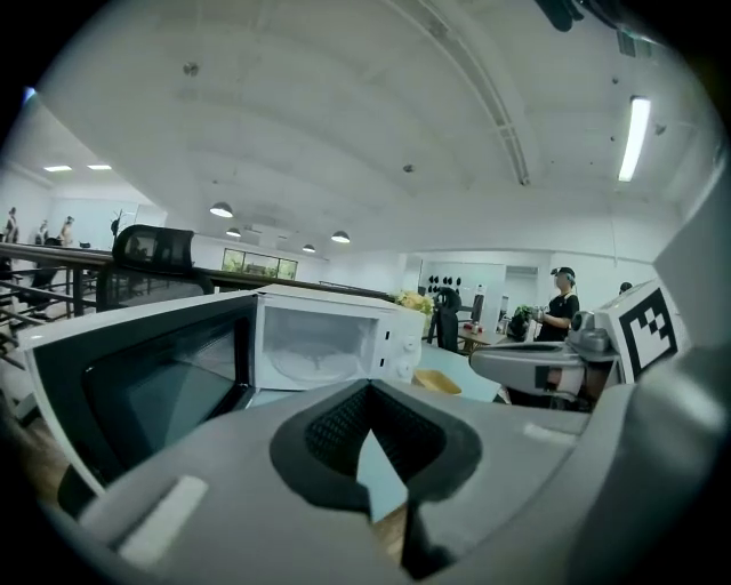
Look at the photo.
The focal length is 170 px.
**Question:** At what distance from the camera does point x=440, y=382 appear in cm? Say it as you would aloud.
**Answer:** Fifty-one centimetres

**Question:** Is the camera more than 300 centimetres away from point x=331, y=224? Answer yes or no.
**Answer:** Yes

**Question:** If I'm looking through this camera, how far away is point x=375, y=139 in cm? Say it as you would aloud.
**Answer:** Two hundred thirty-six centimetres

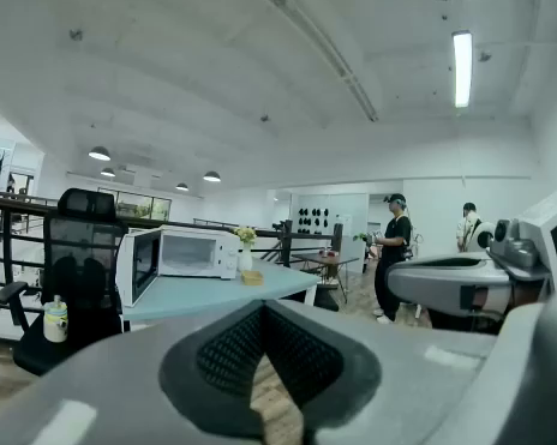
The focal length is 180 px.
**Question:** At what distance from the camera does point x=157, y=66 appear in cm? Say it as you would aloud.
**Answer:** Two hundred eight centimetres

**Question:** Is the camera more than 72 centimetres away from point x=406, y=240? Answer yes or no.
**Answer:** Yes

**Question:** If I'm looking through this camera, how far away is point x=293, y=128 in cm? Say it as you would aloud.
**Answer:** Four hundred eighteen centimetres

